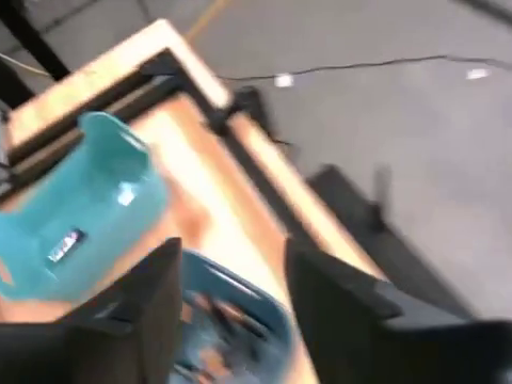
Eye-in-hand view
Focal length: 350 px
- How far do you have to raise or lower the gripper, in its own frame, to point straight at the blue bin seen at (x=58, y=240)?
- Down 15.4cm
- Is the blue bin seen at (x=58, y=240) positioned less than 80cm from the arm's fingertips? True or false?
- True
